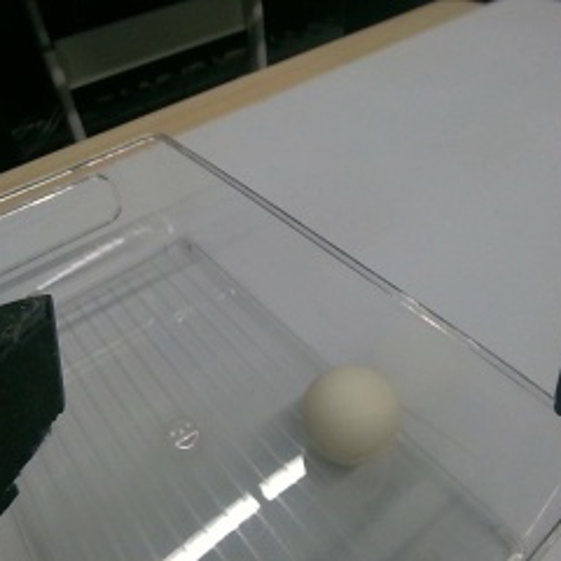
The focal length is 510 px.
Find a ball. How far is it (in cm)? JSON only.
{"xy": [354, 414], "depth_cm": 19.8}
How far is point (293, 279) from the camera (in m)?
0.308
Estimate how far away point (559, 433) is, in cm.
22.6
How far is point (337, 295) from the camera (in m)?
0.296
